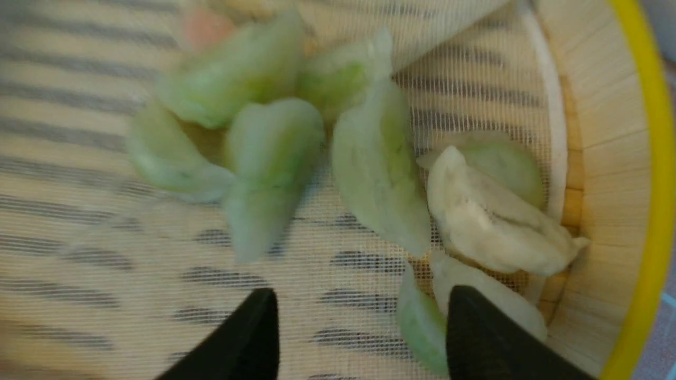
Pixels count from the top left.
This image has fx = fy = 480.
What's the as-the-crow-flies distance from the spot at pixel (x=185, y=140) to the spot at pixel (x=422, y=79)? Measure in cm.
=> 8.9
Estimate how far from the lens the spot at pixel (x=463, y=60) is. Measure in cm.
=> 18.3
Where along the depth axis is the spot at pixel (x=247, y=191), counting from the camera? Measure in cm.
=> 15.9
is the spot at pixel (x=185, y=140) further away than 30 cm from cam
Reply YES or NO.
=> NO
